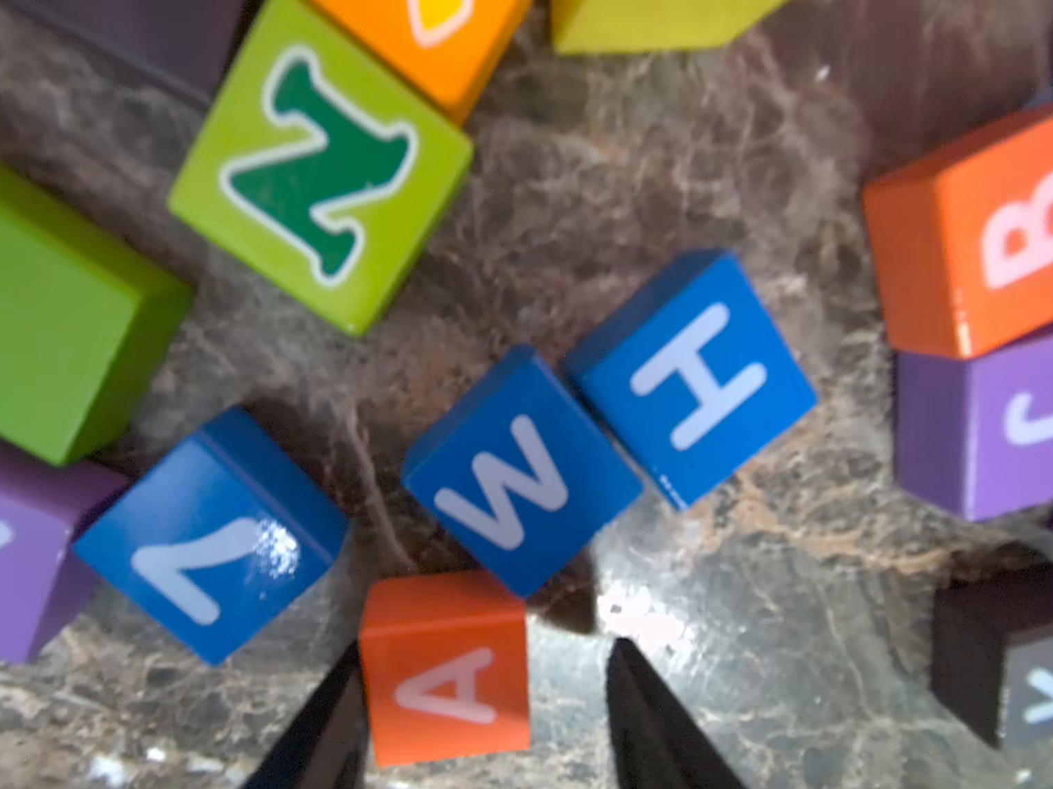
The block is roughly 1.2 inches across.
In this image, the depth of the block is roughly 3.3 inches.
